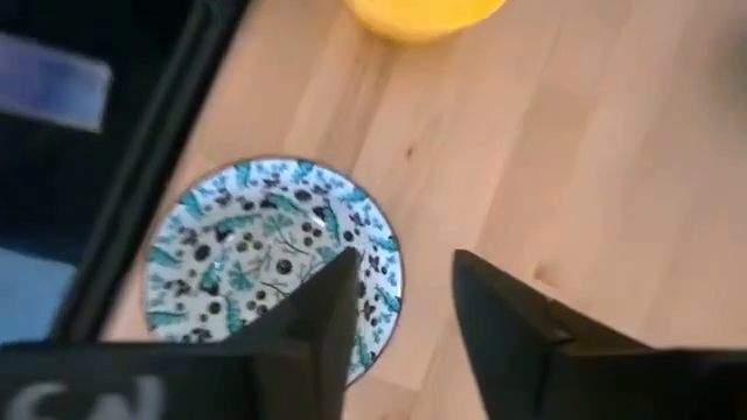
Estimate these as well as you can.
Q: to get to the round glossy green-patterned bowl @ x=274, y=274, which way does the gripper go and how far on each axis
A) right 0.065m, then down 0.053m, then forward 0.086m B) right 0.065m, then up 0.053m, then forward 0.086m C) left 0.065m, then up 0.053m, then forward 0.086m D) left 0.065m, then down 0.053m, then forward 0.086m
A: D)
